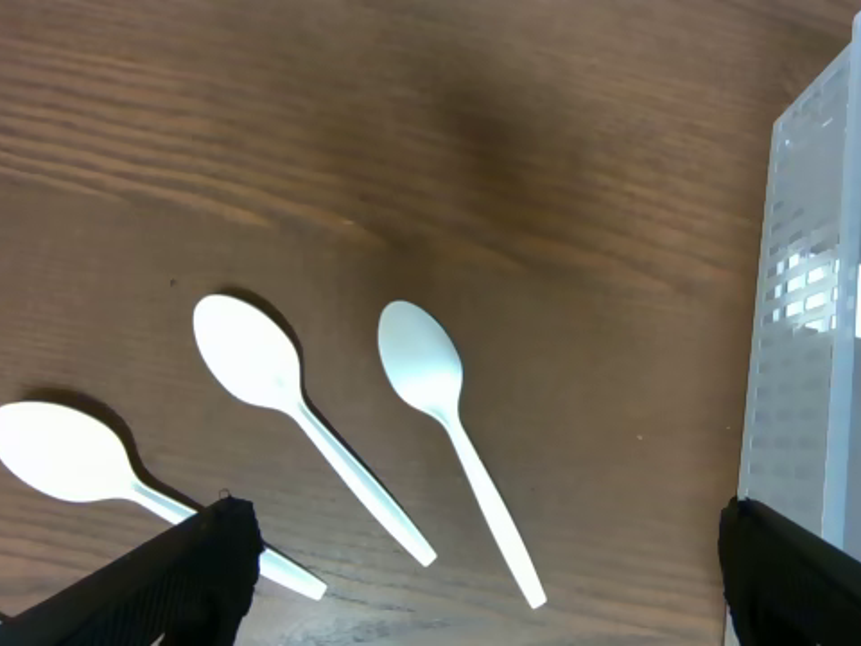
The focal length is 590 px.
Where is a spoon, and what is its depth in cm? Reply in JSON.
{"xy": [417, 350], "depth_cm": 30.2}
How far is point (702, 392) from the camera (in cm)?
32.3
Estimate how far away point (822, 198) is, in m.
0.287
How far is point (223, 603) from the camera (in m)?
0.087
